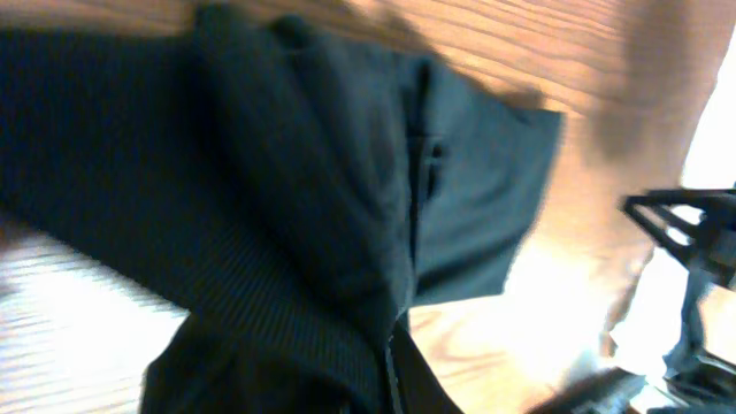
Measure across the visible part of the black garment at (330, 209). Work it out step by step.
Physical size ≈ 37.7 cm
Opposite edges: (8, 209), (535, 209)
Size in the image = 535 - 8 = 527 px
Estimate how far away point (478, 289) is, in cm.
35.4
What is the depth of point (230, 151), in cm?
17.2
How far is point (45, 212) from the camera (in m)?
0.15
